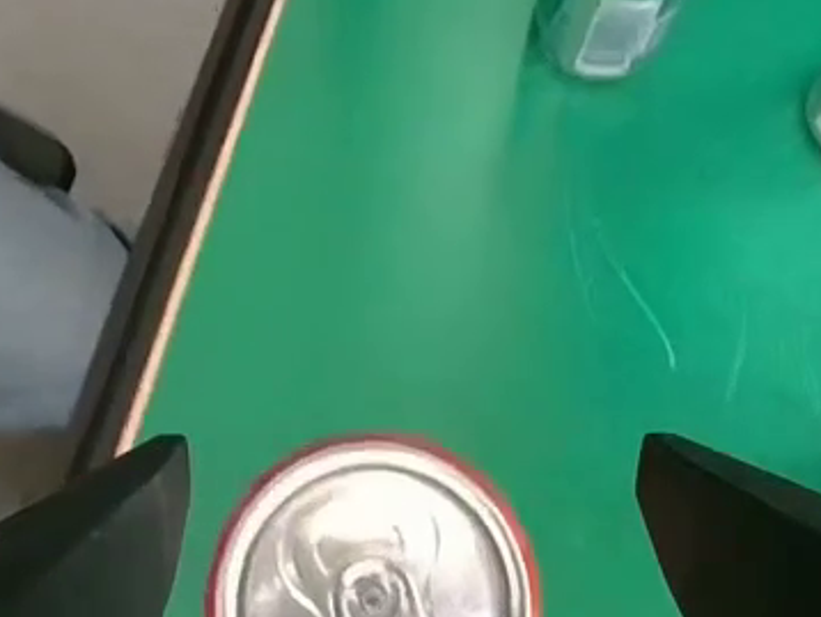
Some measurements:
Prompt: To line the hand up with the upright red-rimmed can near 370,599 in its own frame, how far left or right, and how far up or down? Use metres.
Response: left by 0.009 / down by 0.030

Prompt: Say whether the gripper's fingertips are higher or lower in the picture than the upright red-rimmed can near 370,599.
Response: higher

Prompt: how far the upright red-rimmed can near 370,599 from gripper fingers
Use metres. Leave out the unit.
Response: 0.032

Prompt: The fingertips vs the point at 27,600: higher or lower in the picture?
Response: higher

